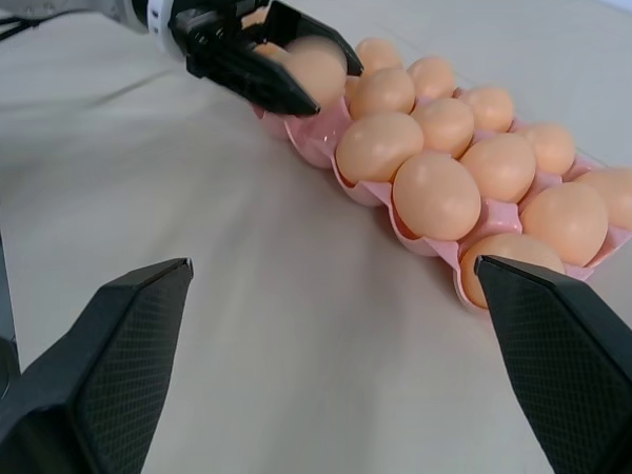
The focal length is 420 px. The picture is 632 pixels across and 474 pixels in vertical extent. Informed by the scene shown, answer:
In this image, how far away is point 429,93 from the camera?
27.6cm

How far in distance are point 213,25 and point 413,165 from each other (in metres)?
0.132

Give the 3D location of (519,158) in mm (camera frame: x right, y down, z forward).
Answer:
(104, -40, 211)

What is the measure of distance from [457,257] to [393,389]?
68 millimetres

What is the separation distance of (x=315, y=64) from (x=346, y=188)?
7.3 centimetres

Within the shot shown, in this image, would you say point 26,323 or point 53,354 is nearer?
point 53,354

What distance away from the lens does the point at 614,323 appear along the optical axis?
0.067m

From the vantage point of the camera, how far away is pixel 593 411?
0.206ft

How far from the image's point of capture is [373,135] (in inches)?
8.50

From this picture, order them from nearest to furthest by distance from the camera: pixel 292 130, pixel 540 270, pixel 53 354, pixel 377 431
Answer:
pixel 53 354 → pixel 540 270 → pixel 377 431 → pixel 292 130

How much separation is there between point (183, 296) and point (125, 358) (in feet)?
0.110

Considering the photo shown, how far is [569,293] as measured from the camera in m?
0.072

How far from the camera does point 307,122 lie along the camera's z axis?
24.9 cm

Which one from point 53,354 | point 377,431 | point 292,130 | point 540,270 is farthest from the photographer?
point 292,130

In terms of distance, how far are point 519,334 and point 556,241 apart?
132mm

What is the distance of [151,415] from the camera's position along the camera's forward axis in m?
0.077

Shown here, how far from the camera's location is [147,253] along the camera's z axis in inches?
8.84

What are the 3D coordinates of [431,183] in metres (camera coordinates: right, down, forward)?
(0.054, -0.025, 0.194)

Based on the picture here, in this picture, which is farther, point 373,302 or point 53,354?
point 373,302

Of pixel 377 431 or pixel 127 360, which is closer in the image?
pixel 127 360

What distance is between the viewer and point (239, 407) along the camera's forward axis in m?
0.173

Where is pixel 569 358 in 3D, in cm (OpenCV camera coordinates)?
(4.1, 2.0, 6.7)

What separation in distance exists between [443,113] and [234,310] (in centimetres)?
15.7
